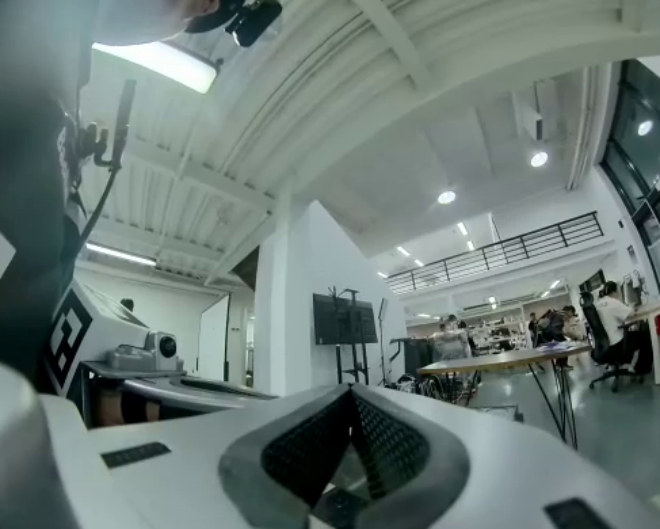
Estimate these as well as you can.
Query: If I'm looking through this camera, how far away is pixel [286, 392]? Tell me briefly.
Result: From the viewpoint of this photo, pixel [286, 392] is 1.26 m away.
Query: If I'm looking through this camera, how far away is pixel [395, 368]? Tell me briefly.
Result: From the viewpoint of this photo, pixel [395, 368] is 3.31 m away.
Query: If I'm looking through this camera, how far away is pixel [336, 274]? Tell me briefly.
Result: From the viewpoint of this photo, pixel [336, 274] is 3.34 m away.
Query: If I'm looking through this camera, how far away is pixel [305, 375]? Tell me briefly.
Result: From the viewpoint of this photo, pixel [305, 375] is 1.40 m away.
Query: If I'm looking through this camera, how far away is pixel [300, 299]? Tell me briefly.
Result: From the viewpoint of this photo, pixel [300, 299] is 1.61 m away.
Query: If I'm looking through this camera, how far away is pixel [437, 388]? Tell me briefly.
Result: From the viewpoint of this photo, pixel [437, 388] is 2.28 m away.
Query: Work out how far pixel [336, 274] is from pixel [166, 274]. Tell me briefly.
Result: The actual distance between pixel [336, 274] and pixel [166, 274] is close to 3.47 m.
Query: Need depth of pixel [166, 274] from the camera. Tell me briefly.
Result: Measured from the camera, pixel [166, 274] is 3.66 m away.
